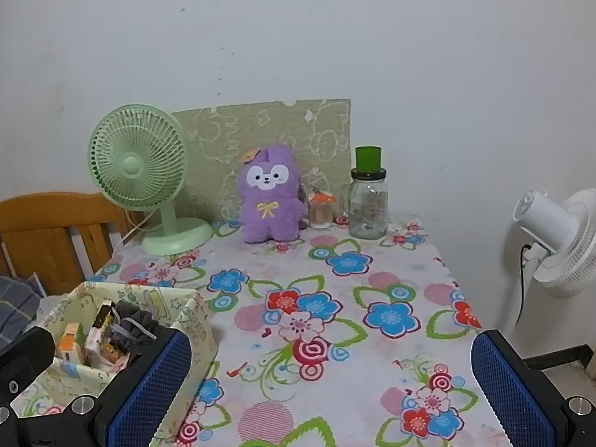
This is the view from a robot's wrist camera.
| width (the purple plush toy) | 11.9 cm |
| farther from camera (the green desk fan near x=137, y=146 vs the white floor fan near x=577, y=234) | the white floor fan |
